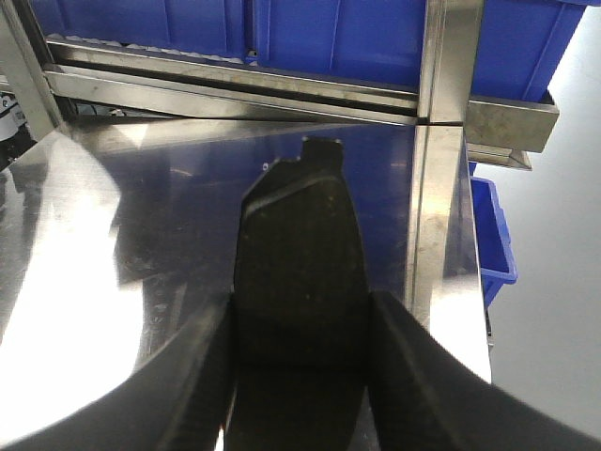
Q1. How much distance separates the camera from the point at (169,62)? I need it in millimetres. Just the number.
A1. 708

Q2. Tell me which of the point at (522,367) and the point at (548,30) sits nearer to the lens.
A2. point at (548,30)

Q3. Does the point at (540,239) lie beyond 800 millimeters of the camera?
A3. yes

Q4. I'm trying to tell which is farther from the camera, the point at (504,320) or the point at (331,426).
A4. point at (504,320)

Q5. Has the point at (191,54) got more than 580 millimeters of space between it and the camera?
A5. yes

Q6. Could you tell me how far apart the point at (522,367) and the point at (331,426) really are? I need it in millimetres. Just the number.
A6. 1306

